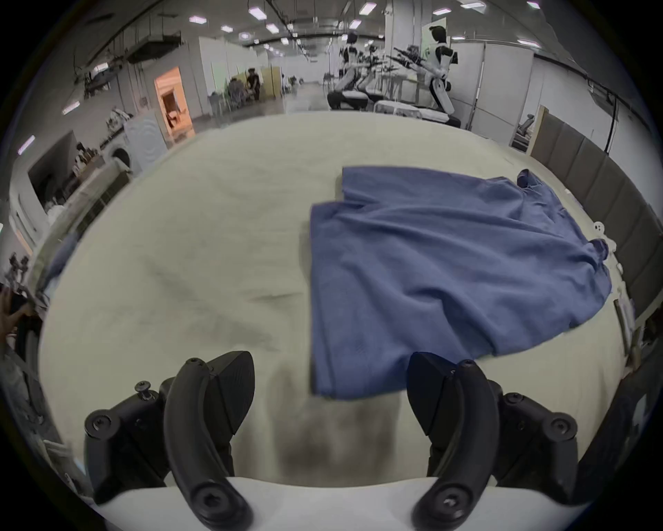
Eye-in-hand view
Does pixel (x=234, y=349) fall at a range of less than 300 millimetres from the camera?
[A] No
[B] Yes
B
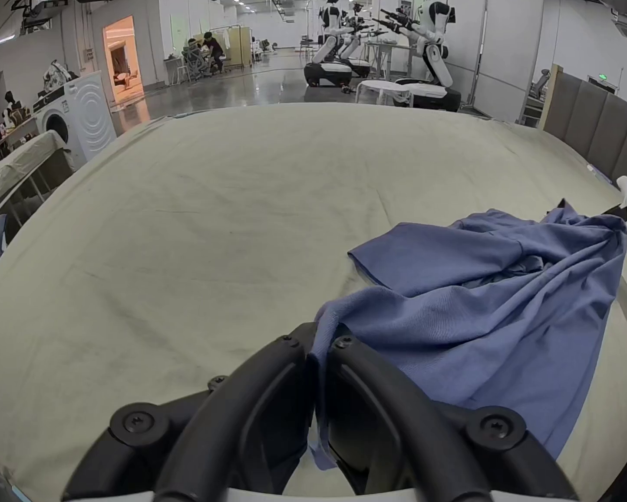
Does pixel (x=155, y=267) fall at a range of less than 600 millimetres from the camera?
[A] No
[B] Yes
B
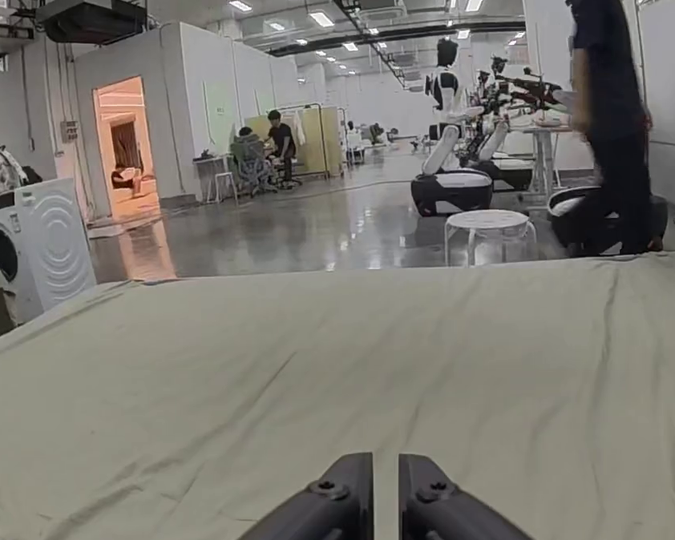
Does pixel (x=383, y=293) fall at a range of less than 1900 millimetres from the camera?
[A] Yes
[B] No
A
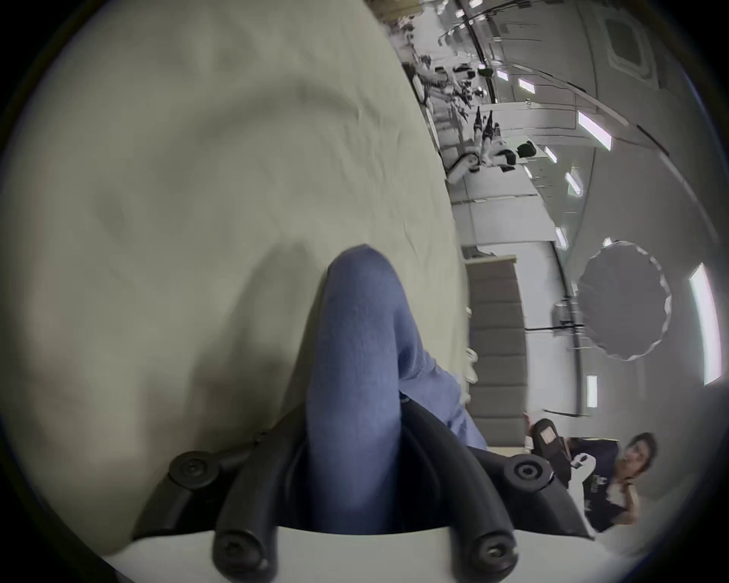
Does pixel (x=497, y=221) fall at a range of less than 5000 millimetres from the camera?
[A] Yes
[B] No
A
